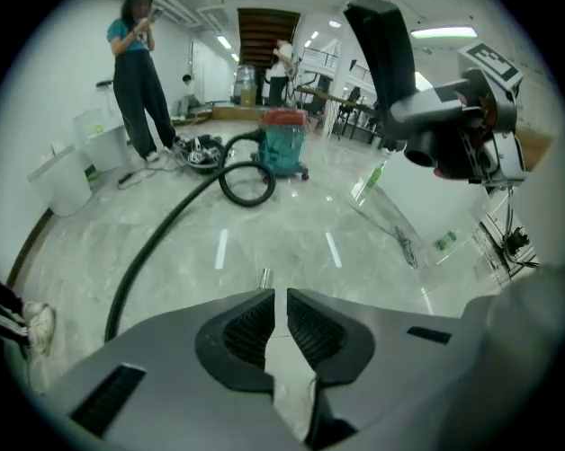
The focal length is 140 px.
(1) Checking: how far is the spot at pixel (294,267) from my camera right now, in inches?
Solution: 19.2in.
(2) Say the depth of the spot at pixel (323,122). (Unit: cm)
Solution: 262.9cm.
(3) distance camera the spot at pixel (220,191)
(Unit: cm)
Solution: 71.6cm.
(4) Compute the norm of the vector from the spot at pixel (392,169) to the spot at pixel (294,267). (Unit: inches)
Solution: 48.8in.
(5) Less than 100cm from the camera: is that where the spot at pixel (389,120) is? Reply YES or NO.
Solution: NO.
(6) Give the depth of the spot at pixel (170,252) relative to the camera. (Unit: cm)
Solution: 43.8cm.
